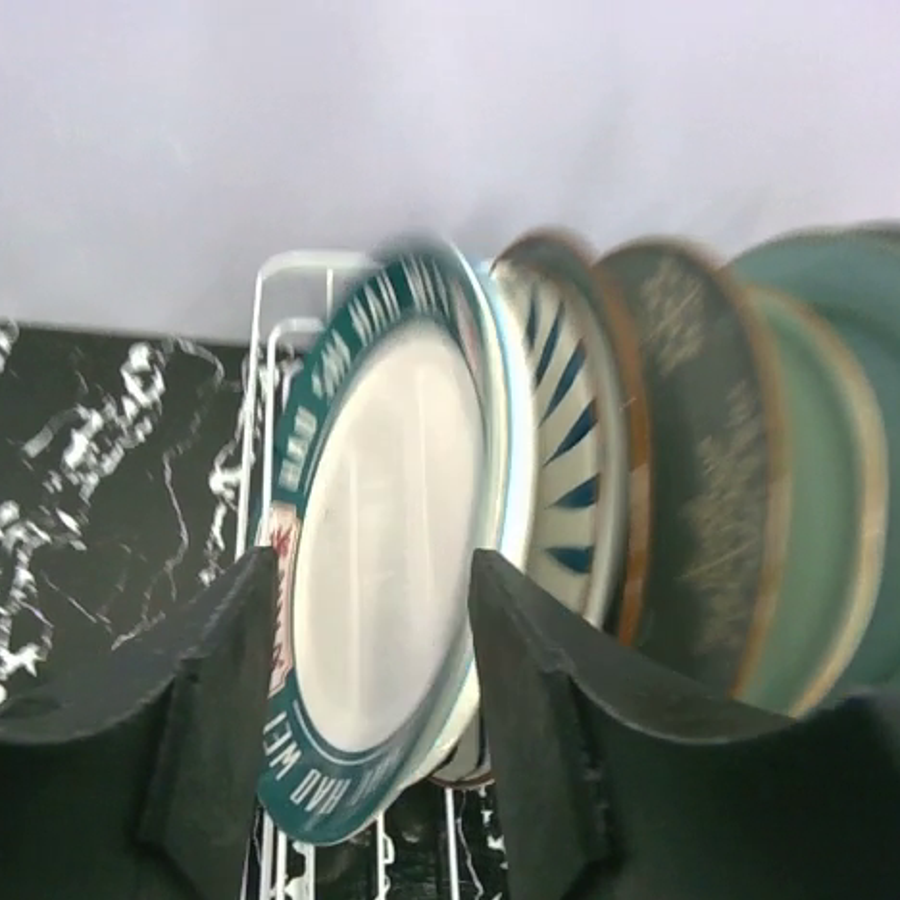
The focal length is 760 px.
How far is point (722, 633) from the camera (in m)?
0.220
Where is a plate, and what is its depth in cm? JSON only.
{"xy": [400, 466], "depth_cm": 27.4}
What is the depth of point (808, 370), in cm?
24.9
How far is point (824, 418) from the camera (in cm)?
24.1
